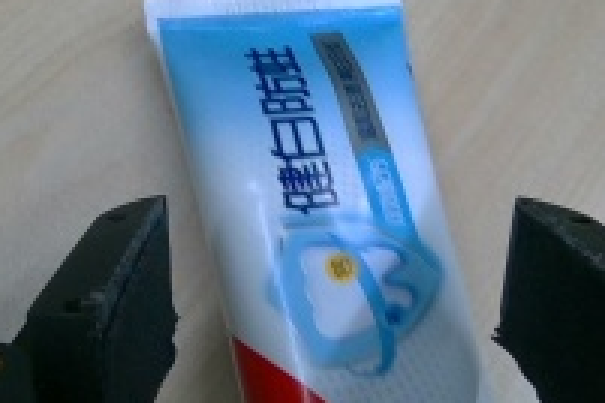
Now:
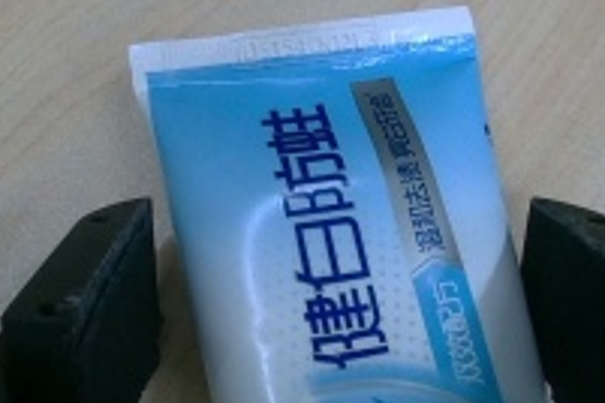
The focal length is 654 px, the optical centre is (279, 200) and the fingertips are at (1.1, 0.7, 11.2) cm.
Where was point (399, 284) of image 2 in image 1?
[346, 161]
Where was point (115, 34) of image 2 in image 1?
out of view
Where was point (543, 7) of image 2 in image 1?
out of view
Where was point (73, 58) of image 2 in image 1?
[84, 17]
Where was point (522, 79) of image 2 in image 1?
[428, 40]
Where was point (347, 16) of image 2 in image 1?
out of view
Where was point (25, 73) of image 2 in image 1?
[45, 27]
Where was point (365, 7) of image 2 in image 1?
out of view
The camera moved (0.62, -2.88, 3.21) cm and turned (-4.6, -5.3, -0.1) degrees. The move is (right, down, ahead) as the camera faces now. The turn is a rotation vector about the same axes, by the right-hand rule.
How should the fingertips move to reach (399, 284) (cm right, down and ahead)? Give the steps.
Match in image 1: (346, 161)
Lens distortion: small
With the camera's turn undone = (346, 161) rotated by (4.6, 5.3, 0.1) degrees = (409, 107)
Shift in y = 107 - 284 = -177 px
Pixels from centre = 107 - 200 = -93 px
Depth = (focal length · move down - pixels from centre · move ahead) / shift = (654 · (-2.88) - (-93) · 3.21) / (-177) = (-1883.52 - (-298.53)) / (-177) = -1584.99 / (-177) = 9.0 cm
Right of the camera = (x - centre x) · depth / focal length = (399 - 279) · 9.0 / 654 = 1.7 cm
Down from the camera = (y - centre y) · depth / focal length = (284 - 200) · 9.0 / 654 = 1.2 cm
From the fingertips = (right, down, depth) - fingertips = (1.7, 1.2, 9.0) - (1.1, 0.7, 11.2) = (0.6, 0.5, -2.2) cm
Between the fingers? yes
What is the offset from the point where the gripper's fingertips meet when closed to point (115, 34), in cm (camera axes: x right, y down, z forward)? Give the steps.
Match in image 1: out of view, so can't triangulate
Depth by eye ≈ 12.0 cm
Right of the camera = (x - centre x) · depth / focal length = (115 - 279) · 12.0 / 654 = -3.0 cm
Down from the camera = (y - centre y) · depth / focal length = (34 - 200) · 12.0 / 654 = -3.0 cm
From the fingertips = (right, down, depth) - fingertips = (-3.0, -3.0, 12.0) - (1.1, 0.7, 11.2) = (-4.1, -3.7, 0.8) cm
Between the fingers? no
